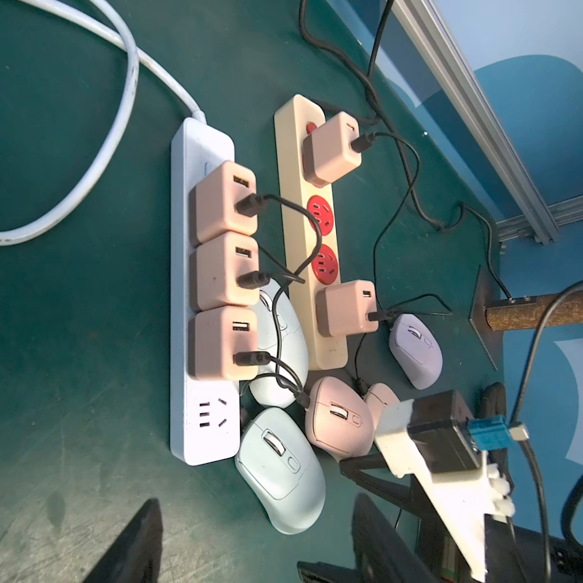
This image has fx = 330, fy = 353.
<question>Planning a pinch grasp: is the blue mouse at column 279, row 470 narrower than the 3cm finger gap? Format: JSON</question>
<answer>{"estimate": false}</answer>
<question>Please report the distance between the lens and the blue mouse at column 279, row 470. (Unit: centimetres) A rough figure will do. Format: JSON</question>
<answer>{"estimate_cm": 24}</answer>
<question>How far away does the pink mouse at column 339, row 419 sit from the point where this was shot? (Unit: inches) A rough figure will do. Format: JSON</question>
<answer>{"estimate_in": 11}</answer>
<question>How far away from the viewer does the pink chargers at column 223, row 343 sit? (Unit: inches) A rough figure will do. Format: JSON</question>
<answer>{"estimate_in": 7}</answer>
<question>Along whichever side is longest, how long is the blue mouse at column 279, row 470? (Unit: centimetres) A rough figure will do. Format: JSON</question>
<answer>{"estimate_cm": 10}</answer>
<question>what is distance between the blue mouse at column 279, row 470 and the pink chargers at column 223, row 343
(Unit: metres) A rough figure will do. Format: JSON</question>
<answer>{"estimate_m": 0.12}</answer>
